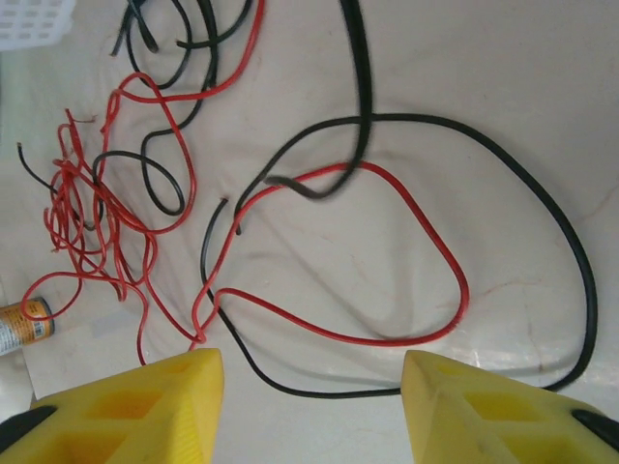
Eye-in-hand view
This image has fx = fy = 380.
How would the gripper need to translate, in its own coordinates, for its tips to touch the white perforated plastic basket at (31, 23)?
Left: 19.4 cm / up: 8.4 cm / forward: 22.7 cm.
